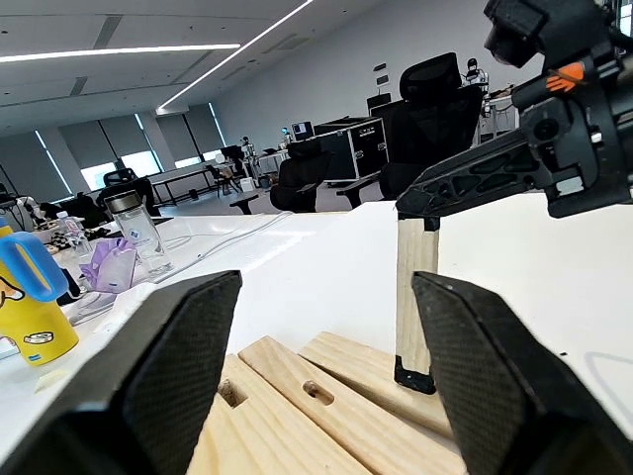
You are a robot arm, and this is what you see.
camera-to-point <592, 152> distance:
12.3 cm
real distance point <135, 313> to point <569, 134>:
16.9 cm
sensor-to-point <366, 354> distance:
25.5 cm
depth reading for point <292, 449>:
18.9 cm
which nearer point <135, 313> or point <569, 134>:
point <135, 313>
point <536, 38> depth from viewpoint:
12.4 cm
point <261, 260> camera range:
58.1 cm
